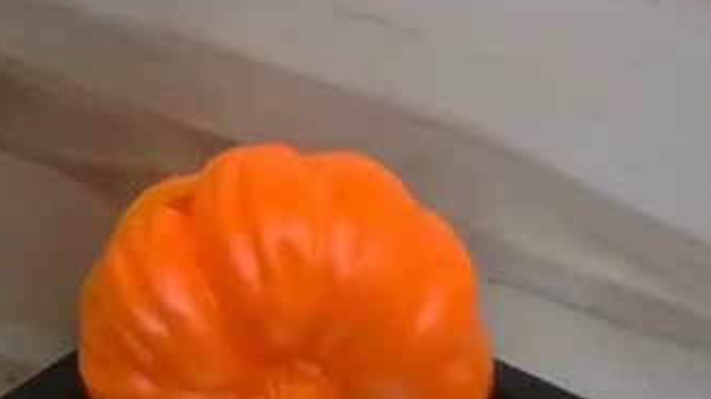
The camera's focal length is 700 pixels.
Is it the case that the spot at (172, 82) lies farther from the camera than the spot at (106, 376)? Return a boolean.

true

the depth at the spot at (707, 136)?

13.9 cm

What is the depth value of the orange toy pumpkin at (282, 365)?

8.4 cm

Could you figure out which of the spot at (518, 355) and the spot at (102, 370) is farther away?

the spot at (518, 355)

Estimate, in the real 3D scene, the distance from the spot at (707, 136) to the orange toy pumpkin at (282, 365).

9.5 cm

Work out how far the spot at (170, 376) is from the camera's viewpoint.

8.0 cm

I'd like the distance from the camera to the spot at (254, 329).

8.1 cm

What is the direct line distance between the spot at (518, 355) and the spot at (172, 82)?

8.0 cm

